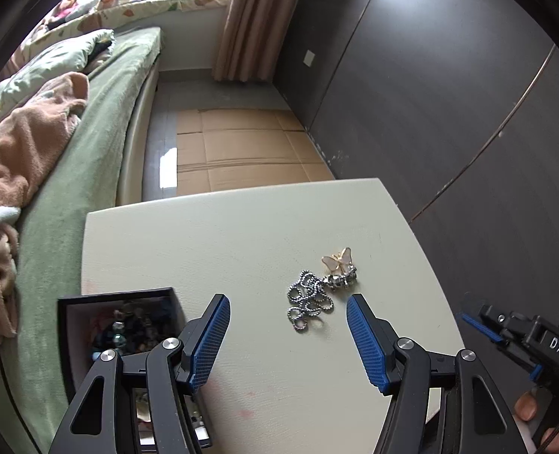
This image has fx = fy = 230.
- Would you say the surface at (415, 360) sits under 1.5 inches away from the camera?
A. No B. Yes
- A.
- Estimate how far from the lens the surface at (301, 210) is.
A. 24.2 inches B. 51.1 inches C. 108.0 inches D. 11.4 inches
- D.
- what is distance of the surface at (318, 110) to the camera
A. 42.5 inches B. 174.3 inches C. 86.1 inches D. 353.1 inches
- A.
